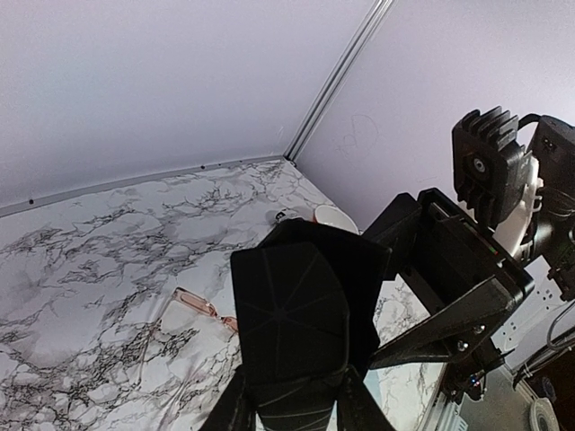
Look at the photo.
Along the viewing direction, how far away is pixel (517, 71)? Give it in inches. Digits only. 21.2
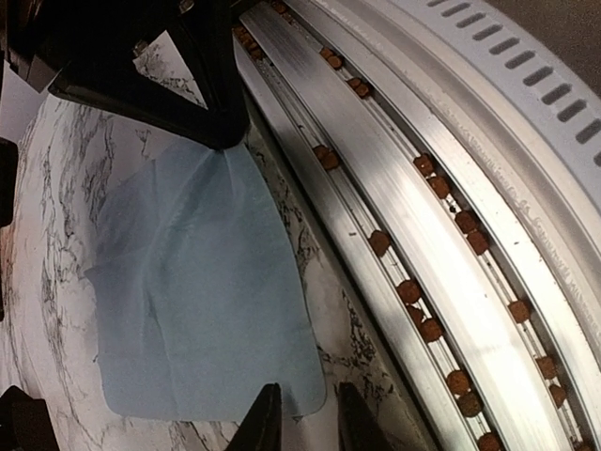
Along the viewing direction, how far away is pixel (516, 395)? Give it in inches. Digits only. 3.0
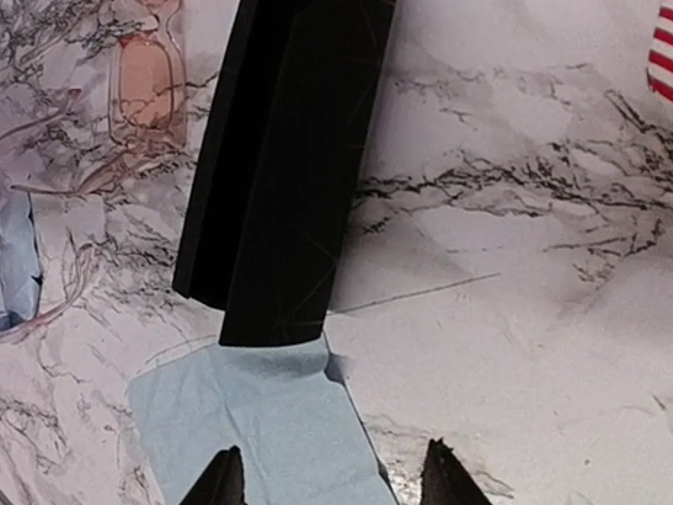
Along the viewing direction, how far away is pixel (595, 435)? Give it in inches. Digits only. 6.3
